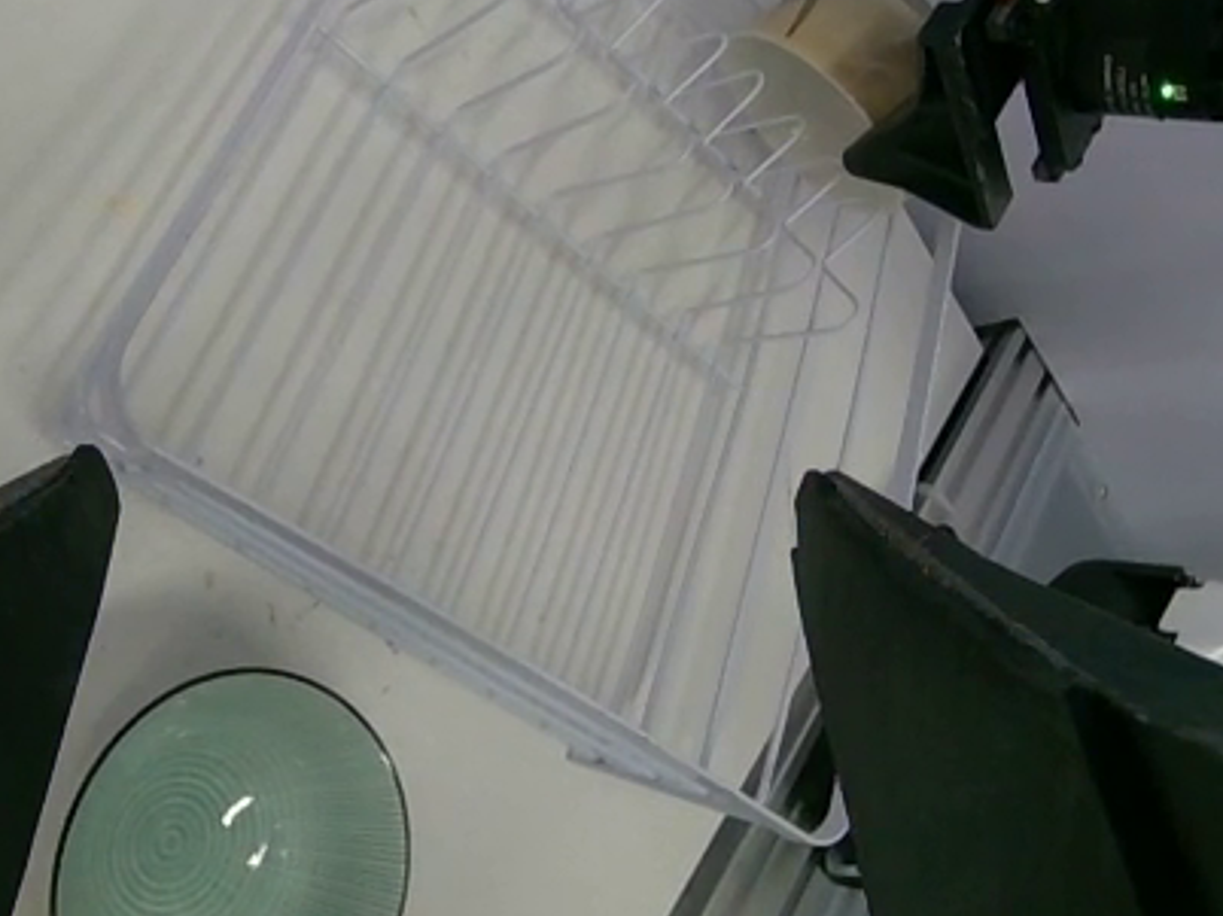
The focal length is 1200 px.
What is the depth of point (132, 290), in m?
0.406
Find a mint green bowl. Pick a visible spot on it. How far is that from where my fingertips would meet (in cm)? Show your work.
Where the fingertips would meet: pixel (450, 490), depth ≈ 14.9 cm
Mint green bowl: pixel (229, 896), depth ≈ 37.9 cm
Forward = object depth − fingertip depth = 37.9 − 14.9 = 23.0 cm
Right of the fingertips ≈ -8.0 cm
Down from the fingertips ≈ 15.8 cm
Straight-line distance = √(forward² + right² + down²) = √(23.0² + (-8.0)² + 15.8²) = 29.0 cm
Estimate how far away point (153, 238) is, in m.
0.424
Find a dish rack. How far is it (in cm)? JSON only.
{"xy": [491, 339], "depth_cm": 51.2}
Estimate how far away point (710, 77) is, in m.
0.645
